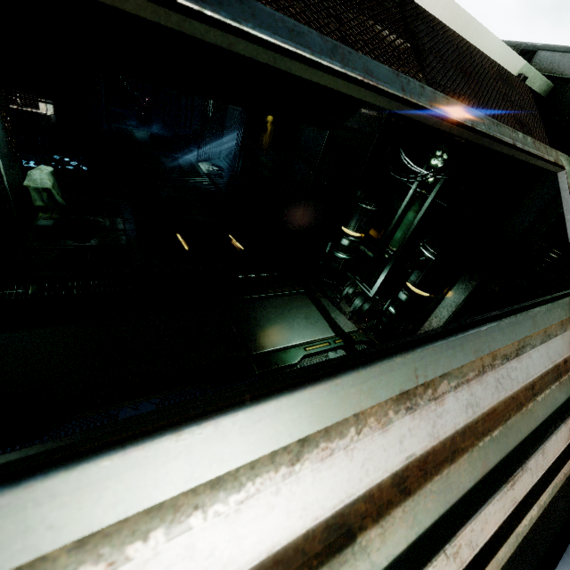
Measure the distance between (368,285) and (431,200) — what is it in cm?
229

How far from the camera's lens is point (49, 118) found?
1338 centimetres

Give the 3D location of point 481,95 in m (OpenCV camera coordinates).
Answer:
(1.75, -1.68, 2.53)

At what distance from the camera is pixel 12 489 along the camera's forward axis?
0.93 ft

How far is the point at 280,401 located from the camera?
1.47ft

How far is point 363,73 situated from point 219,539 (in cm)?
90

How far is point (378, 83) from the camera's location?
26.4 inches

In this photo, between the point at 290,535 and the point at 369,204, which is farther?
the point at 369,204

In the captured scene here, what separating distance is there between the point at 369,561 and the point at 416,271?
5.19 metres

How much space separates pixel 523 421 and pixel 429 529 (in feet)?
1.70

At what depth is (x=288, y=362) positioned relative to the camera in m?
5.10

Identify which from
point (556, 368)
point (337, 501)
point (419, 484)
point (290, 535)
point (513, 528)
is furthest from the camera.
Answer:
point (556, 368)

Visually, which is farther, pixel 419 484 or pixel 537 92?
pixel 537 92

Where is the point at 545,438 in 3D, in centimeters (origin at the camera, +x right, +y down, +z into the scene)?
(87, 51, 95)

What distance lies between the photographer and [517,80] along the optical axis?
3.32 metres

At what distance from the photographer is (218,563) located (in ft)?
1.24

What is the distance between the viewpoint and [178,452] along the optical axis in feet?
1.20

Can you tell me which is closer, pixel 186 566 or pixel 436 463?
pixel 186 566

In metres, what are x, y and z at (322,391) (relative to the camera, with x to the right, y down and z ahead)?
(0.07, 0.18, 0.49)

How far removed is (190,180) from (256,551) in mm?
13475

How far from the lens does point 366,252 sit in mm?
7109

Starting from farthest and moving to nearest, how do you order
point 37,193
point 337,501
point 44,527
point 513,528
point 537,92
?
point 37,193 → point 537,92 → point 513,528 → point 337,501 → point 44,527

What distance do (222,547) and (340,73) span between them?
853 millimetres
